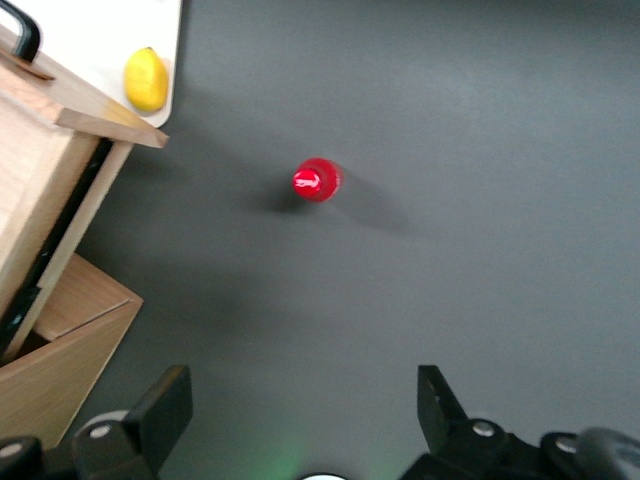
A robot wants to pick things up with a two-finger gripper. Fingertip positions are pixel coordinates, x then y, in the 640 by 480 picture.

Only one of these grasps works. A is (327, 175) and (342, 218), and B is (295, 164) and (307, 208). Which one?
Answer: B

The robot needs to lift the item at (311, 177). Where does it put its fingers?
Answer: [[302, 157], [325, 207]]

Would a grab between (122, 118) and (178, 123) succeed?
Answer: No

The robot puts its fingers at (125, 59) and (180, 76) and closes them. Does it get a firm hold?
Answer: Yes

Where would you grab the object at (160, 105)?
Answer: [[121, 83], [179, 88]]

